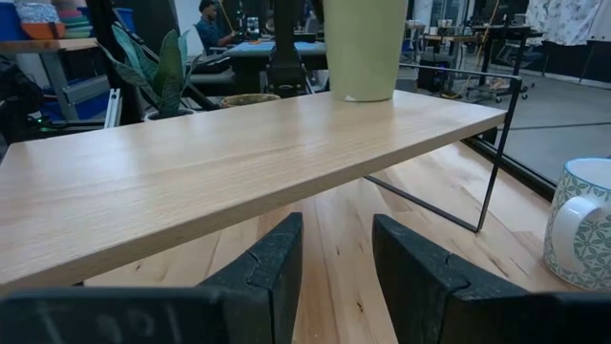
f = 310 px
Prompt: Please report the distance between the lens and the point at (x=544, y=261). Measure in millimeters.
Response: Roughly 331 millimeters.

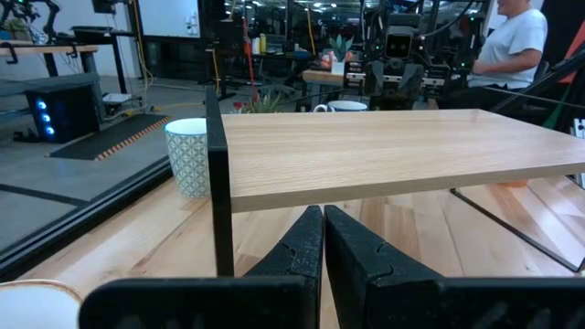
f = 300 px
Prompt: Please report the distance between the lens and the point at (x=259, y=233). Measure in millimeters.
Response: Roughly 390 millimeters.

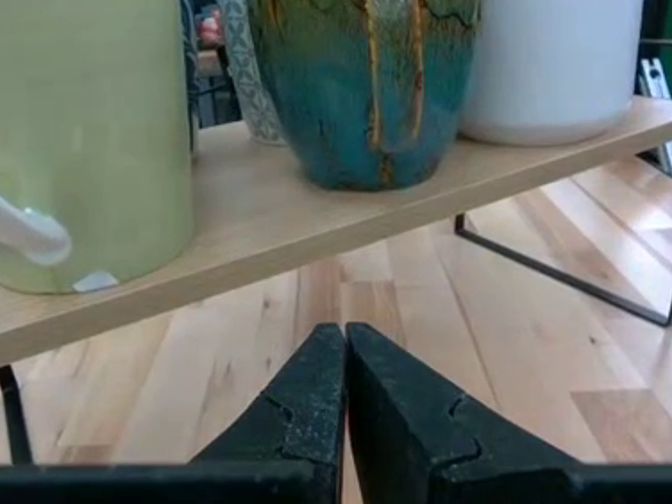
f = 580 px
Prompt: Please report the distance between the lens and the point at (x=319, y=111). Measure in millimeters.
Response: Roughly 231 millimeters.

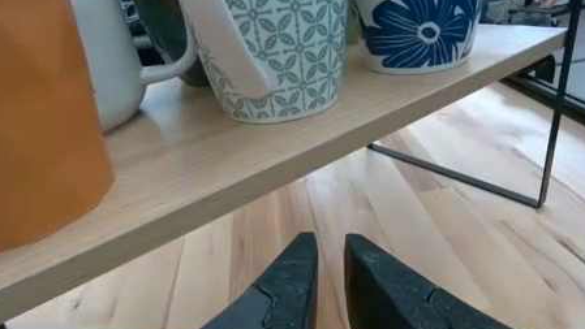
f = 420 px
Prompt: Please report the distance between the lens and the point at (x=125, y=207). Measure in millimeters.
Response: Roughly 170 millimeters.

